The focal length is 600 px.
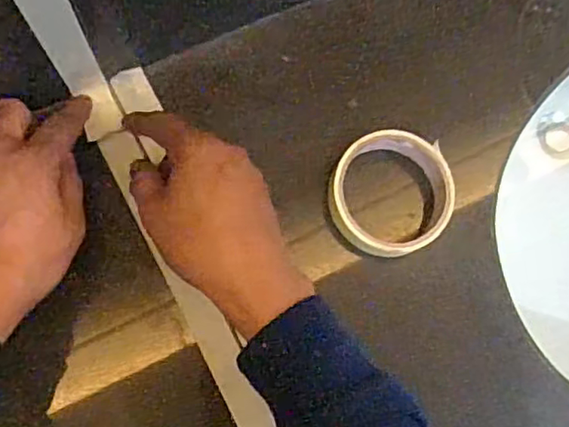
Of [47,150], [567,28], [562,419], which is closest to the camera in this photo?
[47,150]

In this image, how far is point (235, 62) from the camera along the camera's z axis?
469mm

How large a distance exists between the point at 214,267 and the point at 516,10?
37.7cm

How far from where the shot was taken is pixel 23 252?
0.335 meters

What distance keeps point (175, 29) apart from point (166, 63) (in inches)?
0.99

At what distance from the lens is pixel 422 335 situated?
0.461m

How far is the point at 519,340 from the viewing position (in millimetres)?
433

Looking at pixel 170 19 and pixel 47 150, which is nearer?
pixel 47 150

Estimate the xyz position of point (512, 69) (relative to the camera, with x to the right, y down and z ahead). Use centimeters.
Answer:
(20.8, -12.9, 54.9)

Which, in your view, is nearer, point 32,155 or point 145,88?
point 32,155

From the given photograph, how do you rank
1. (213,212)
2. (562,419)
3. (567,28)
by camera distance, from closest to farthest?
(213,212)
(562,419)
(567,28)

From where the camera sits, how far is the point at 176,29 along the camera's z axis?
1.477ft

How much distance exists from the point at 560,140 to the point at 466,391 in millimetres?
328

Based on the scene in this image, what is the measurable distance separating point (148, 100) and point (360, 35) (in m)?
0.177

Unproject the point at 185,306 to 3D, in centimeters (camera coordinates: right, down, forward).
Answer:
(-6.9, 6.5, 41.4)

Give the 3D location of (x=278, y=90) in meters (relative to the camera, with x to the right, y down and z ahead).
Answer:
(-0.004, -0.095, 0.479)

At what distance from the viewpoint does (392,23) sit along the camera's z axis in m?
0.497

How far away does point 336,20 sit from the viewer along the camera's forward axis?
0.480 meters

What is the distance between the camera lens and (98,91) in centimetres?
42.8

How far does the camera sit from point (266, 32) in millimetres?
469

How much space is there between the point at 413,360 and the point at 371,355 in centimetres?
3.4

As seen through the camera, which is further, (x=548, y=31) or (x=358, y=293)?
(x=548, y=31)

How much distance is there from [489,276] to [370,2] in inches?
9.15
